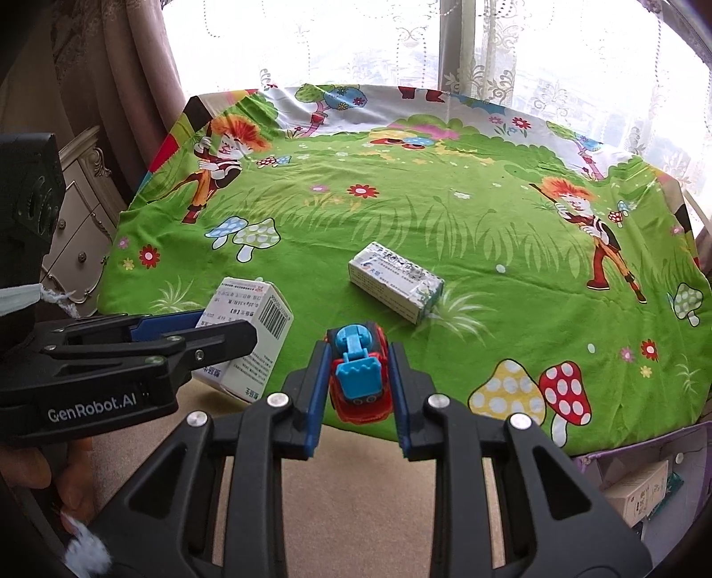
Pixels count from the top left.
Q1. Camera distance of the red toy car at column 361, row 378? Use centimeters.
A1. about 10.7 cm

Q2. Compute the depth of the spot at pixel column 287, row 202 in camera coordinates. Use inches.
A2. about 12.6 in

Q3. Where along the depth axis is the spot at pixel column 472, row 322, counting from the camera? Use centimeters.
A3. about 20.7 cm

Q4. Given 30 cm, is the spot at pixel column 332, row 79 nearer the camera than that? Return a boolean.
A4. false

